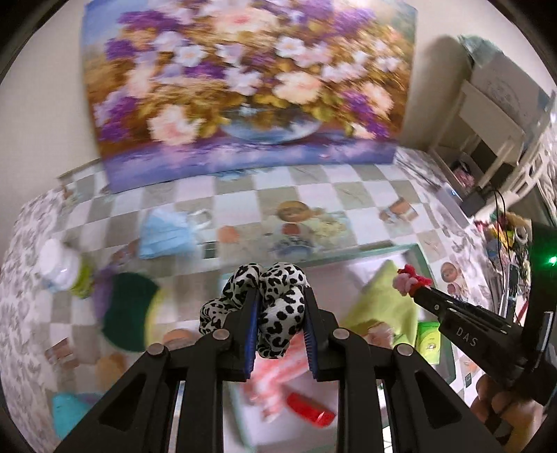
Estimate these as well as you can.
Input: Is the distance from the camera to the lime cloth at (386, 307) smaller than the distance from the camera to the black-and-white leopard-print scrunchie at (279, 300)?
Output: No
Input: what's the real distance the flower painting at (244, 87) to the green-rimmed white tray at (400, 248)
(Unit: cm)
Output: roughly 33.7 cm
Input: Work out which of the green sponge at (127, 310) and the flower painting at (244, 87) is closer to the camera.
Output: I'd say the green sponge.
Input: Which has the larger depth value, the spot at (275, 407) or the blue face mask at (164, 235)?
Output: That's the blue face mask at (164, 235).
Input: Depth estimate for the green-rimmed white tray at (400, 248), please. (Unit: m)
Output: The camera is 0.283 m from the green-rimmed white tray at (400, 248).
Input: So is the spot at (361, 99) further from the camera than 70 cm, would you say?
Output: No
